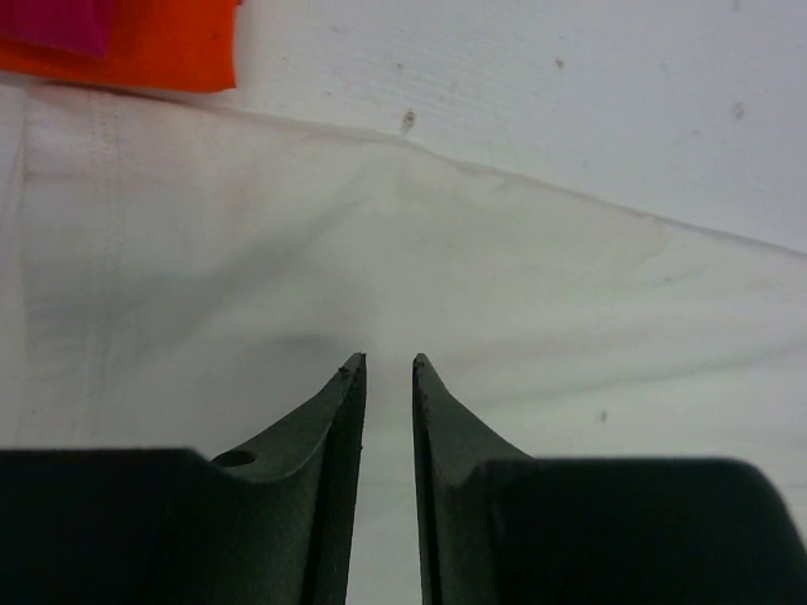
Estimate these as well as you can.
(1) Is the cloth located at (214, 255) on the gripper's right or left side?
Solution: Left.
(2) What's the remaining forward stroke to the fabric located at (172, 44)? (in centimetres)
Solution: About 7.0 centimetres.
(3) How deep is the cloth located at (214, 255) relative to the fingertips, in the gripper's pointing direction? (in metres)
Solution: About 0.046 metres.
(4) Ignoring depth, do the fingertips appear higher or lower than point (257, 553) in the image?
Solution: Higher.
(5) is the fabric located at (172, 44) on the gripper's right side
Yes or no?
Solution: No.
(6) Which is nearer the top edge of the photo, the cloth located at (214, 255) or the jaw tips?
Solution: The cloth located at (214, 255).
